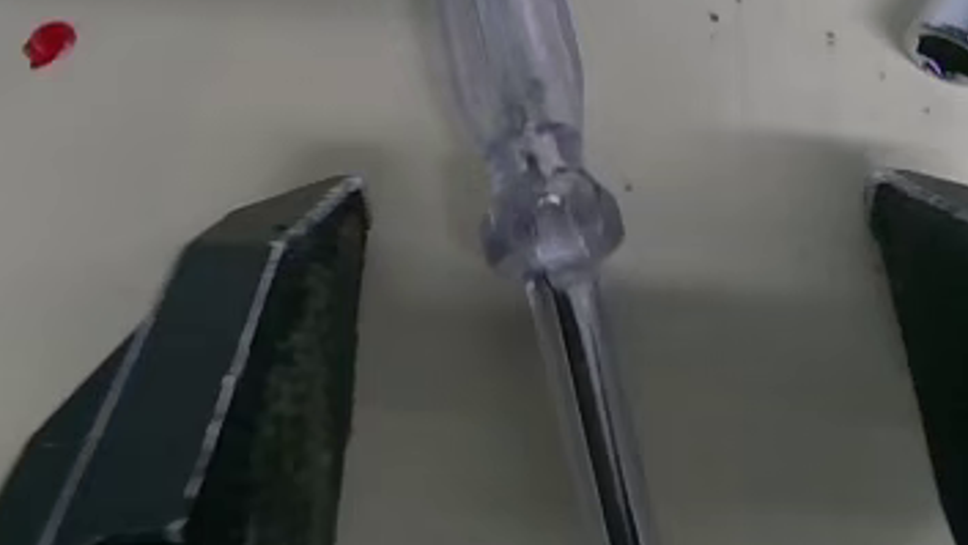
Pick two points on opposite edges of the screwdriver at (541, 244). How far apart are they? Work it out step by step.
Actual size ≈ 1.3 cm
Edge pixels: (485, 256), (620, 228)
Size in pixels = √((620 − 485)² + (256 − 228)²) = 138 px
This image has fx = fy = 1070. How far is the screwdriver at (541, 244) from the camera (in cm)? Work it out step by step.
Depth = focal length × actual size ÷ size in pixels = 1070 × 1.3 ÷ 138 = 10.1 cm
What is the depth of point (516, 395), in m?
0.10
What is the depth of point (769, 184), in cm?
10.6
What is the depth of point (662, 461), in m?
0.10
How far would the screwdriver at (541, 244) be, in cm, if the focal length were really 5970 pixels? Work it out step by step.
Depth = focal length × actual size ÷ size in pixels = 5970 × 1.3 ÷ 138 = 56.2 cm
